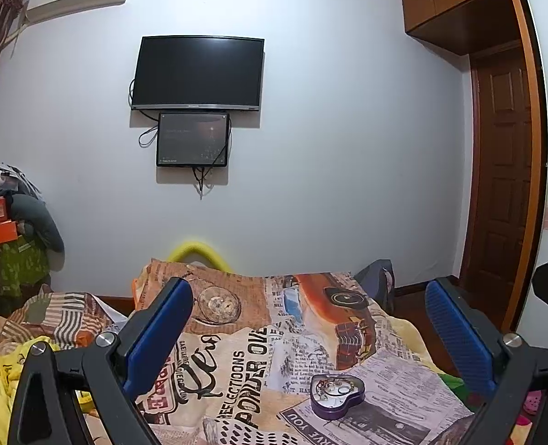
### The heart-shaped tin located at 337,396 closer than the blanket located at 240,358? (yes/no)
Yes.

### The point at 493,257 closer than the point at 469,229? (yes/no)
Yes.

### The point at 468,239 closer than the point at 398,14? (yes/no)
No.

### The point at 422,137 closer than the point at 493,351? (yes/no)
No.

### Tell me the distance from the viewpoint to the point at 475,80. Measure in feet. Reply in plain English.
5.3 feet.

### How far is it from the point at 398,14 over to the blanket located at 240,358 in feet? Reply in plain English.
Just about 7.6 feet.

